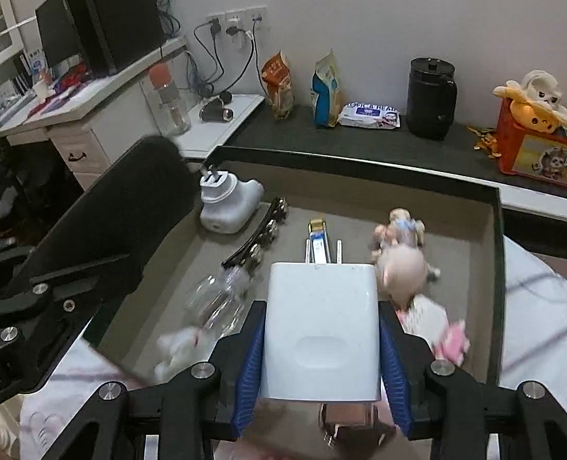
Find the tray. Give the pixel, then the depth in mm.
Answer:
[495, 270], 195 mm

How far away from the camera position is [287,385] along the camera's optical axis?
0.093m

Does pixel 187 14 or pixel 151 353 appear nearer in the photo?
pixel 151 353

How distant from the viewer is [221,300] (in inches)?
9.76

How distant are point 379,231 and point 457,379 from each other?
0.673 ft

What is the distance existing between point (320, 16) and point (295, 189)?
0.818 metres

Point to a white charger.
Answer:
(323,326)

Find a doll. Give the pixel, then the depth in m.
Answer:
(401,259), 0.213 m

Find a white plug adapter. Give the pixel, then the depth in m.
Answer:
[228, 208], 0.295 m

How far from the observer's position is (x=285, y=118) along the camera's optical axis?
105.9cm

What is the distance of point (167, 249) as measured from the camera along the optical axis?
28.3 centimetres

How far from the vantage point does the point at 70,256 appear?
0.109 meters

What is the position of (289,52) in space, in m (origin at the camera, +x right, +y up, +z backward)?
(0.005, 0.608, -0.970)

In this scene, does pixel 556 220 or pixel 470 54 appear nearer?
pixel 556 220

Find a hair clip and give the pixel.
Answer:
(260, 241)

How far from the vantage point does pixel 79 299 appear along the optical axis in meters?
0.105

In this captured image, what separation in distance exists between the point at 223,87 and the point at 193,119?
0.195 metres

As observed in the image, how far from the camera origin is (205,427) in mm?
66

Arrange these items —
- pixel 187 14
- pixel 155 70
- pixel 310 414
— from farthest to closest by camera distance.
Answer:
1. pixel 187 14
2. pixel 155 70
3. pixel 310 414

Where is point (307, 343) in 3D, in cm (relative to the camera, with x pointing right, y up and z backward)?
(0.7, -3.7, -9.8)

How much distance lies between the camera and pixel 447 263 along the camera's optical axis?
0.250 m

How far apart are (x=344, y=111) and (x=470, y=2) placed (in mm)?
551
